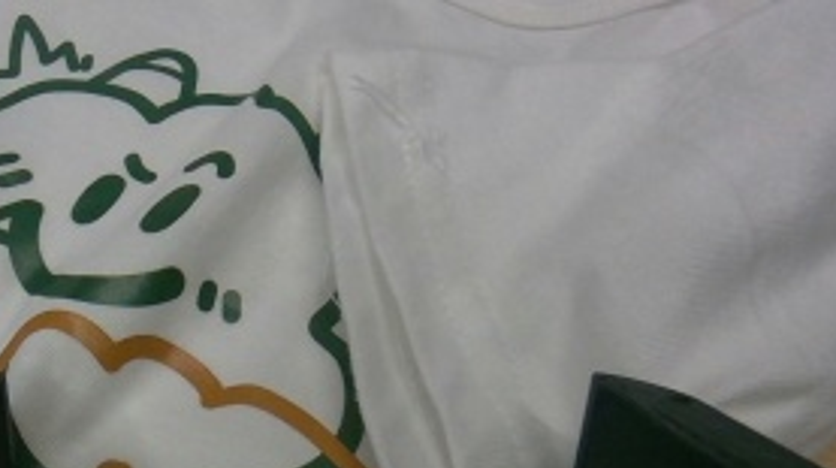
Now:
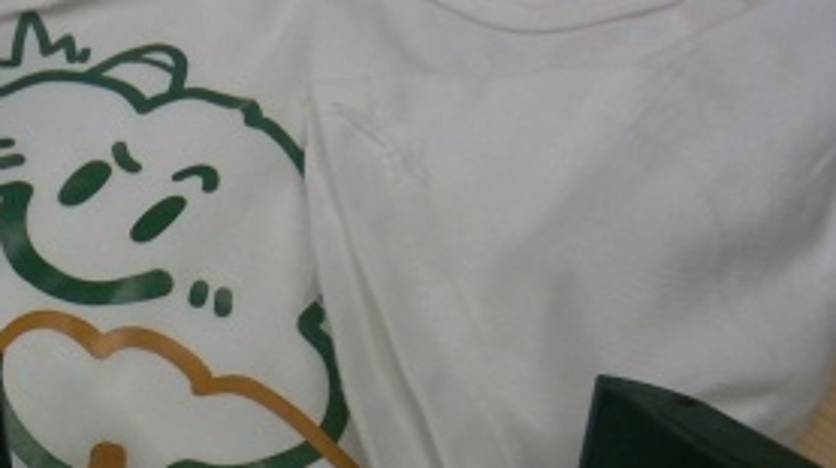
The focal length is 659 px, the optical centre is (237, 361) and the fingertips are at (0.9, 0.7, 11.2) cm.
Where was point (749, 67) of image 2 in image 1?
[776, 61]
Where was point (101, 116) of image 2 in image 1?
[110, 127]
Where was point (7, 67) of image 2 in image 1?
[5, 78]
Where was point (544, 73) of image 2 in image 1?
[567, 65]
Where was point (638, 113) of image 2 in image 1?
[660, 111]
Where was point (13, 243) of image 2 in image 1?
[26, 266]
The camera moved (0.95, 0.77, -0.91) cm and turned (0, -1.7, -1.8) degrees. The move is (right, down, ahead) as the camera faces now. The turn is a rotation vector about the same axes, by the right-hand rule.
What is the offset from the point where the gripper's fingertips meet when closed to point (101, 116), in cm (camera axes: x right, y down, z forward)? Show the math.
Same point in image 1: (110, 127)
Lens distortion: small
With the camera's turn undone = (110, 127) rotated by (0, 1.7, 1.8) degrees = (138, 125)
Parallax in x = 138 - 101 = 37 px
Pixels from centre = 138 - 237 = -99 px
Depth = (focal length * move right - pixels from centre * move ahead) / parallax = (659 * 0.95 - (-99) * (-0.91)) / 37 = (626.05 - 90.09) / 37 = 535.96 / 37 = 14.5 cm
Right of the camera = (x - centre x) * depth / focal length = (101 - 237) * 14.5 / 659 = -3.0 cm
Down from the camera = (y - centre y) * depth / focal length = (116 - 361) * 14.5 / 659 = -5.4 cm
Offset = (right, down, depth) - fingertips = (-3.0, -5.4, 14.5) - (0.9, 0.7, 11.2) = (-3.9, -6.1, 3.3) cm
Would closing now pinch that exact spot? no
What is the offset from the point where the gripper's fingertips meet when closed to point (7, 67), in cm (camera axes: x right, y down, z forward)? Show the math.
Same point in image 1: (5, 78)
Lens distortion: small
With the camera's turn undone = (5, 78) rotated by (0, 1.7, 1.8) degrees = (36, 74)
Parallax in x = 36 - 7 = 29 px
Pixels from centre = 36 - 237 = -201 px
Depth = (focal length * move right - pixels from centre * move ahead) / parallax = (659 * 0.95 - (-201) * (-0.91)) / 29 = (626.05 - 182.91) / 29 = 443.14 / 29 = 15.3 cm
Right of the camera = (x - centre x) * depth / focal length = (7 - 237) * 15.3 / 659 = -5.3 cm
Down from the camera = (y - centre y) * depth / focal length = (67 - 361) * 15.3 / 659 = -6.8 cm
Offset = (right, down, depth) - fingertips = (-5.3, -6.8, 15.3) - (0.9, 0.7, 11.2) = (-6.2, -7.5, 4.1) cm
Would closing now pinch that exact spot? no
